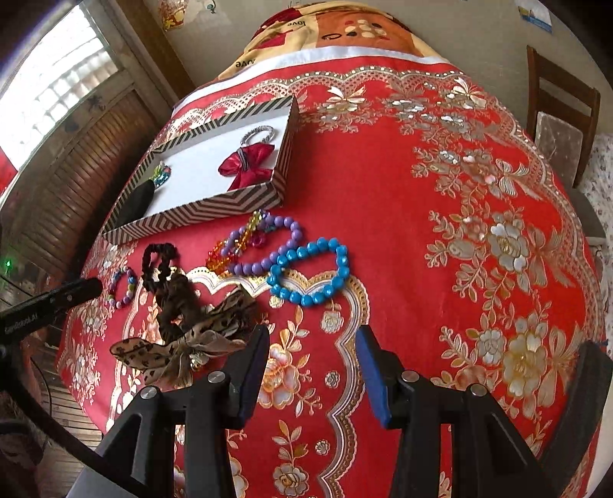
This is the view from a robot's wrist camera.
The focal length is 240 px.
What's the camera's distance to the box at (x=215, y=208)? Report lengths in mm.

234 mm, roughly.

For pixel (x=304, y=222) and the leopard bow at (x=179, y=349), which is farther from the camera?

Pixel (x=304, y=222) is farther.

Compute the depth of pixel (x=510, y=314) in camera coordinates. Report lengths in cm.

Its depth is about 13.4 cm.

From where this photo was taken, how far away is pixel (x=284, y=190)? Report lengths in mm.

Roughly 238 mm.

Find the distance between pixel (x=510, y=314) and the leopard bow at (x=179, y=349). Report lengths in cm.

Just about 27.4 cm.

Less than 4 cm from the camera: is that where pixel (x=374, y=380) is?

No

